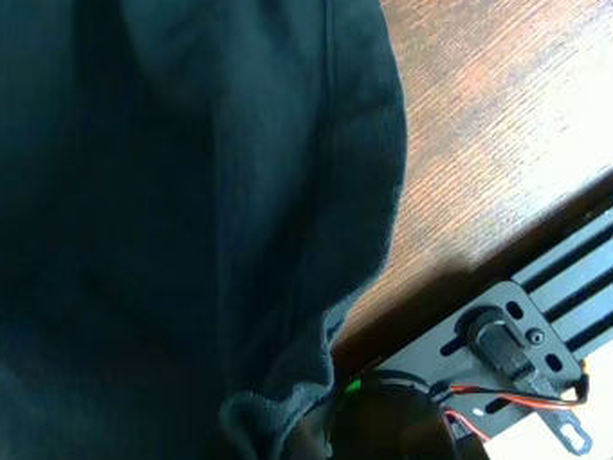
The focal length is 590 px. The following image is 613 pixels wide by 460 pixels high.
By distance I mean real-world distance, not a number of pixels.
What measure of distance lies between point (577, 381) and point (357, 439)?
0.119m

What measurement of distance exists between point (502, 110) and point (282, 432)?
0.901 ft

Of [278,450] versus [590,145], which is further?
[590,145]

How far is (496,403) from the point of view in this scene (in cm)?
31.4

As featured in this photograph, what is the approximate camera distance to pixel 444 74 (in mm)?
315

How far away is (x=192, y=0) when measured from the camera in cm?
25.4

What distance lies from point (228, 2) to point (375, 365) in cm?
19.8

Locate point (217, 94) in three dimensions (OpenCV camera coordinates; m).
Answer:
(-0.040, -0.060, 0.256)

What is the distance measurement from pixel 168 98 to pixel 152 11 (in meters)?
0.038

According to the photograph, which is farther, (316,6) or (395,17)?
(395,17)

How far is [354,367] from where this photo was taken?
34.5cm

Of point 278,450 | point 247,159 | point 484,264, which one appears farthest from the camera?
point 484,264

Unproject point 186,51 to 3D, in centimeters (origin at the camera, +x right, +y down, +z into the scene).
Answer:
(-5.4, -8.0, 25.7)

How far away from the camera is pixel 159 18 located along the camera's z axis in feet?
0.836

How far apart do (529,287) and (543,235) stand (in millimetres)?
37

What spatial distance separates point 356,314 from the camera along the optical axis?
1.112 ft

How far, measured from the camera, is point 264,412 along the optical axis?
0.279ft

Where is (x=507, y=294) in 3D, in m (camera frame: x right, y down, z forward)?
(0.101, 0.033, 0.305)

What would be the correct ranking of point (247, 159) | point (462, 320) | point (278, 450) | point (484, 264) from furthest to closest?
point (484, 264)
point (462, 320)
point (247, 159)
point (278, 450)

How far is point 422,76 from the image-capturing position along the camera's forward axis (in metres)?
0.316

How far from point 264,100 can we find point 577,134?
17.3cm

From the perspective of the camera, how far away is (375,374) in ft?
1.036
